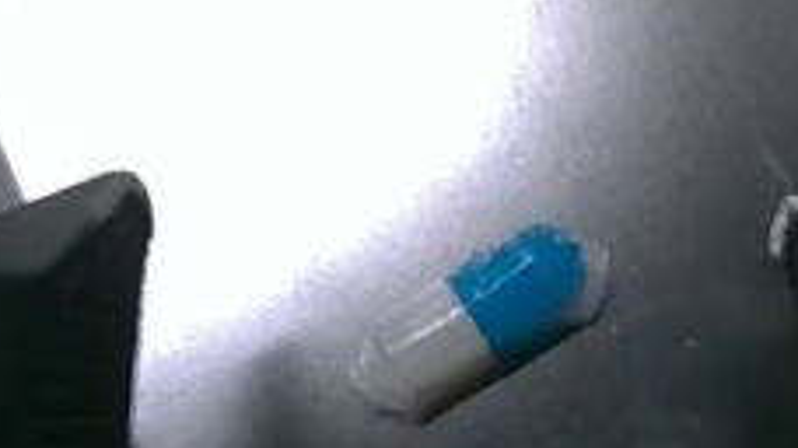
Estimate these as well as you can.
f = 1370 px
The estimated depth of the blue-white capsule from the camera is 12.2 cm.
The longest visible dimension of the blue-white capsule is 2.5 cm.
